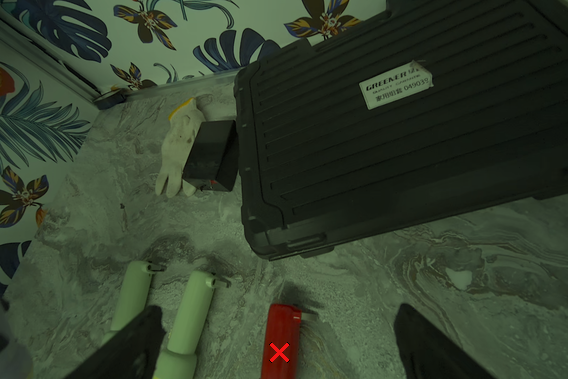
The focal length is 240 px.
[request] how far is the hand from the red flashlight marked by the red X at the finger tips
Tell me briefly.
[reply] My estimate: 18.5 cm.
